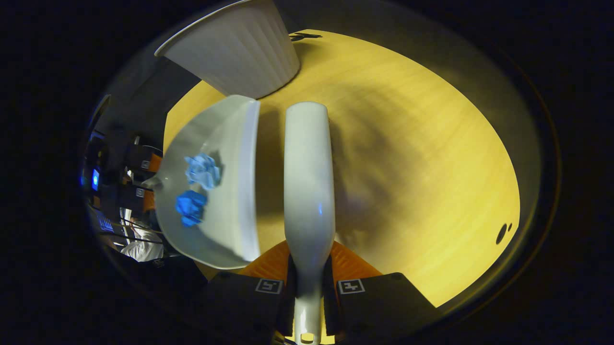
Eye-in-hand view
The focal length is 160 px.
(1) Give me the range from the camera to point (428, 195). A rough figure will do.
Solution: ~145 millimetres
(2) closer to camera: point (368, 226) or point (290, 232)?
Solution: point (290, 232)
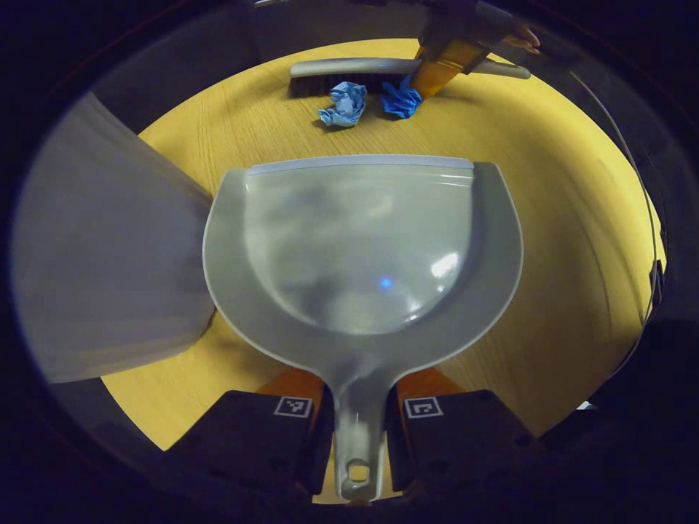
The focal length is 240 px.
(3) Give me the range from the camera to point (177, 161). A rough figure will do.
Solution: ~205 millimetres
